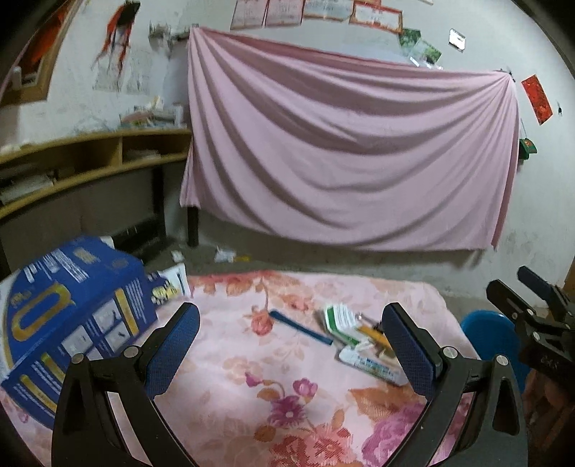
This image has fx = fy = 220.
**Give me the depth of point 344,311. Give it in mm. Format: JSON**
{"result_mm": 259}

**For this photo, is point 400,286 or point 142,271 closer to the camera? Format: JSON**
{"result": "point 142,271"}

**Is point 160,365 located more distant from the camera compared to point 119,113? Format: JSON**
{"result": false}

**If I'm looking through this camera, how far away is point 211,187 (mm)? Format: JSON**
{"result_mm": 1021}

